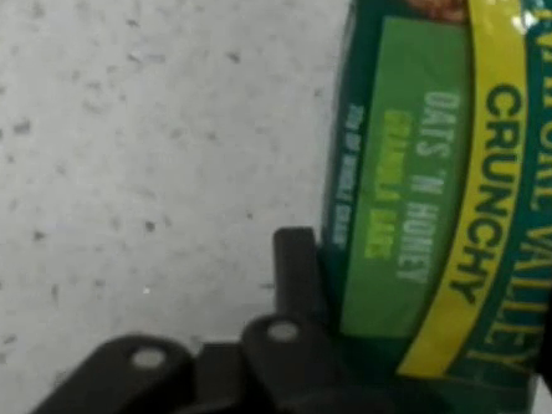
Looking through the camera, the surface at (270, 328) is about 12.9 cm away.
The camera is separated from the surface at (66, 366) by 18.4 cm.
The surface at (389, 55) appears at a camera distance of 13.2 cm.
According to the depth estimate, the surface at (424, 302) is 14.3 cm from the camera.
